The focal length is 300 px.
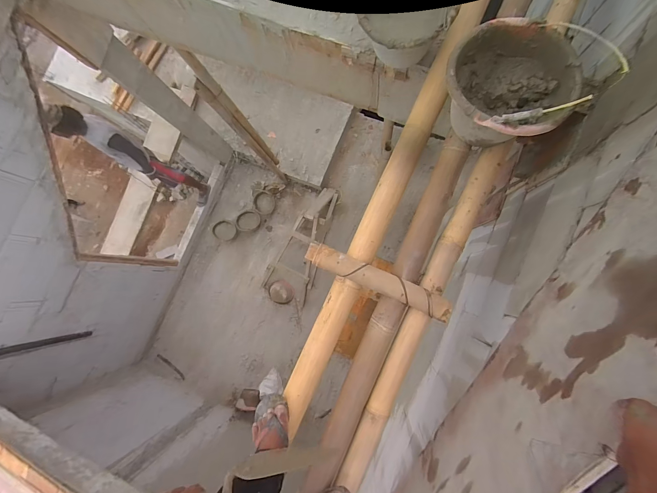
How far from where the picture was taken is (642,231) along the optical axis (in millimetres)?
522

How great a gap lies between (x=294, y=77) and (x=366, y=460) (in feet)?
4.77

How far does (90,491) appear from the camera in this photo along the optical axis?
1.45m

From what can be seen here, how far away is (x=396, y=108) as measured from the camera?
48.60 inches

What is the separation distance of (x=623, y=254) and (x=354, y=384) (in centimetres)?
67.5

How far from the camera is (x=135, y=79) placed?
2119 mm

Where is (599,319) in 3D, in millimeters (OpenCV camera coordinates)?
(504, 135, 543)

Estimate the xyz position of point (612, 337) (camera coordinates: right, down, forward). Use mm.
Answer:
(489, 155, 502)

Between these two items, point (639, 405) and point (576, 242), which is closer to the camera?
point (639, 405)

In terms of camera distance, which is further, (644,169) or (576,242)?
(576,242)

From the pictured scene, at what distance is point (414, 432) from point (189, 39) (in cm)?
199.2

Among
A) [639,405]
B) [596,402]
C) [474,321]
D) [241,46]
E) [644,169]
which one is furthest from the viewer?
[241,46]

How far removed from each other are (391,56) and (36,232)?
225.1 cm

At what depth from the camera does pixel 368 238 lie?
2.865ft

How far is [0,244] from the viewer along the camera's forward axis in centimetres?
175.9

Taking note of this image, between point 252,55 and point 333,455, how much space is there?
1477mm

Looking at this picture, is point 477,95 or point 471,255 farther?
point 471,255

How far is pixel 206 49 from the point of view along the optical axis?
139.4 cm

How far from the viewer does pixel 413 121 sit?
0.90 m

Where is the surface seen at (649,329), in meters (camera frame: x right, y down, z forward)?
(0.490, 0.126, 0.444)

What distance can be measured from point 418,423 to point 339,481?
0.56 metres

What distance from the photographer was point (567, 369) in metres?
0.57

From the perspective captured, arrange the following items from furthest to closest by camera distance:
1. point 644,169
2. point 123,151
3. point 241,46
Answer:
point 123,151
point 241,46
point 644,169
